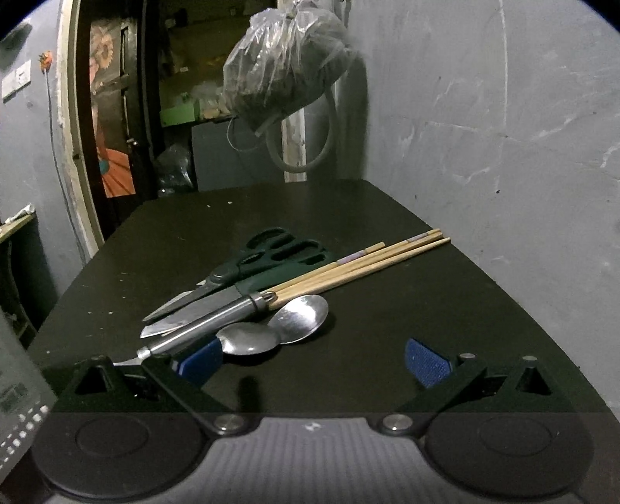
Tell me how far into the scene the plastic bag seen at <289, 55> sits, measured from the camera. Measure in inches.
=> 15 inches
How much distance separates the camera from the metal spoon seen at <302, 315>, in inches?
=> 8 inches
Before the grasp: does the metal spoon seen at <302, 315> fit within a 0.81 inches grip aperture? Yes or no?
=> no
